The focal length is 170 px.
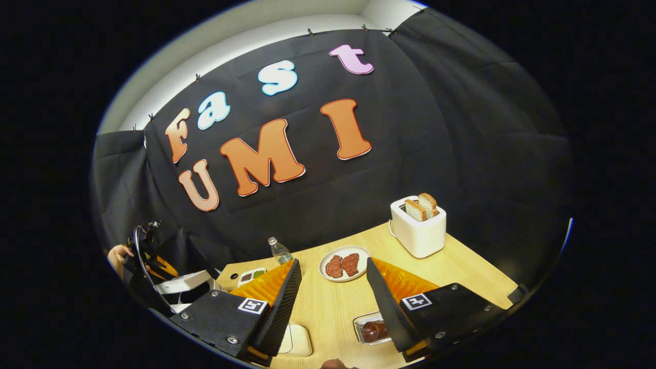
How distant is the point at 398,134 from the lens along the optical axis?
68.2 cm

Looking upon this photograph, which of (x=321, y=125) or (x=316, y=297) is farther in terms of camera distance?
(x=321, y=125)

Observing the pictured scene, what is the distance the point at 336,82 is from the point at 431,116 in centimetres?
50.2

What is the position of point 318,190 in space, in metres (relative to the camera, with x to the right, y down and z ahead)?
(-0.045, 0.010, 0.726)

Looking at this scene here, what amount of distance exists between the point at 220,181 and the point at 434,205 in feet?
2.99

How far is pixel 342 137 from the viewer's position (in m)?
0.67

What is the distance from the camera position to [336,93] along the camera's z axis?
2.043ft

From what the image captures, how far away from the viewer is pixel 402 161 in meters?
0.72

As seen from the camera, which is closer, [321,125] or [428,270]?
[428,270]

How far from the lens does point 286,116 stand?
2.086 ft

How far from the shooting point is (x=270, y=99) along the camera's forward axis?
0.61 m

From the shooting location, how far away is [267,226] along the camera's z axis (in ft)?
2.53

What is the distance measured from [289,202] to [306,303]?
489mm

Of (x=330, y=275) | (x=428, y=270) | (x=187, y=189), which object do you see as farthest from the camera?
(x=187, y=189)

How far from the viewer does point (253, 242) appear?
0.81 m

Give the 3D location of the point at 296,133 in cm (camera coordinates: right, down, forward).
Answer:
(-13.7, -26.3, 65.6)

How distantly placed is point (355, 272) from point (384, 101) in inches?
32.13

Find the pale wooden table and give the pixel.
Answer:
(460, 271)
